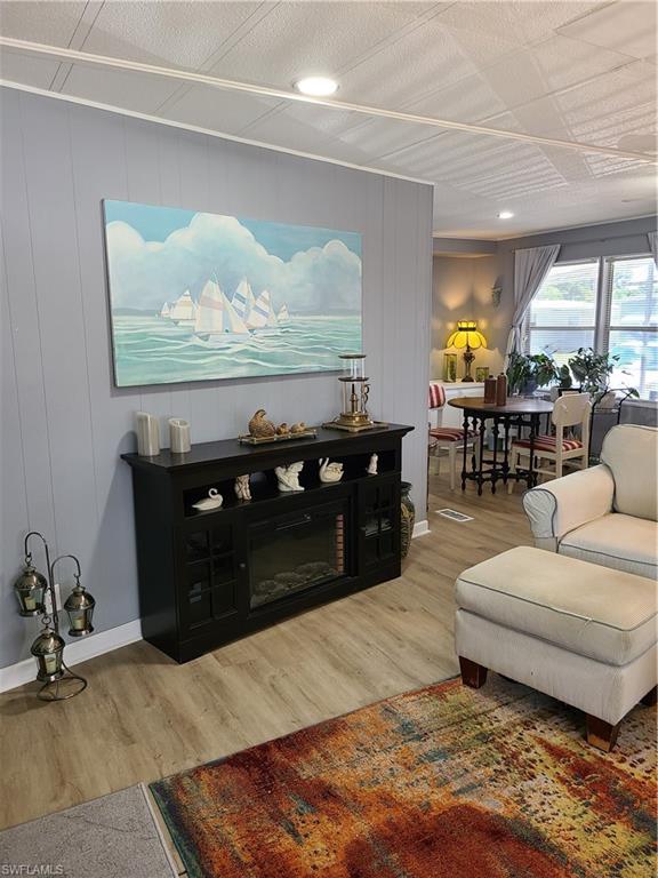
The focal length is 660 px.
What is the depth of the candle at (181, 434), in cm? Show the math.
Edges: (178, 418), (181, 454)
Physical size ~ 16.2 cm
Size in pixels = sqrt((181 - 178)**2 + (454 - 418)**2) = 36 px
Depth = focal length * physical size / size in pixels = 660 * 16.2 / 36 = 297.0 cm
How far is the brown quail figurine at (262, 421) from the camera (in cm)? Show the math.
Edges: (261, 409), (261, 438)
Physical size ~ 14.4 cm
Size in pixels = 438 - 409 = 29 px
Depth = focal length * physical size / size in pixels = 660 * 14.4 / 29 = 327.7 cm
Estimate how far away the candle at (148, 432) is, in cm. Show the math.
Edges: (145, 412), (149, 457)
Physical size ~ 19.8 cm
Size in pixels = sqrt((149 - 145)**2 + (457 - 412)**2) = 45 px
Depth = focal length * physical size / size in pixels = 660 * 19.8 / 45 = 290.4 cm
